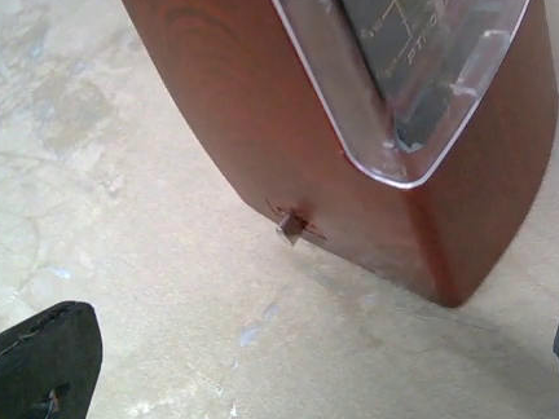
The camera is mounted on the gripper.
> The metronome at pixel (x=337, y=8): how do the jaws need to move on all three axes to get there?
0.2 cm to the right, 5.5 cm up and 2.7 cm forward.
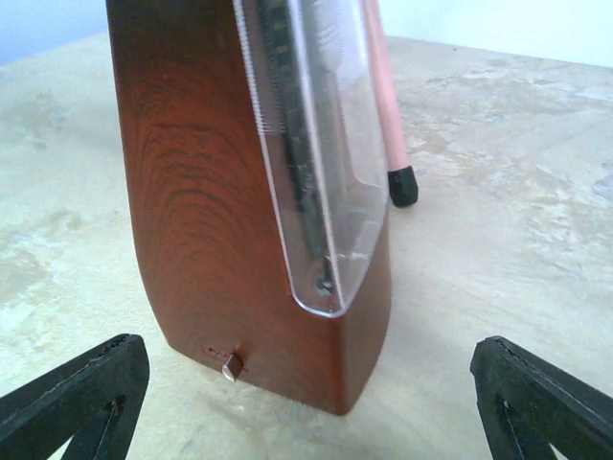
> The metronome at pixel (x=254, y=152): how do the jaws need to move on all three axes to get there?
1.5 cm to the left, 4.5 cm up and 3.1 cm forward.
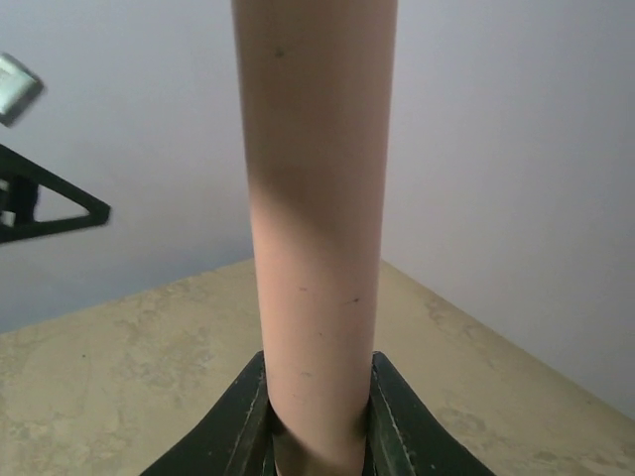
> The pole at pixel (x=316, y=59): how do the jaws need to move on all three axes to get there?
0.1 cm to the left, 7.0 cm up and 1.9 cm back.
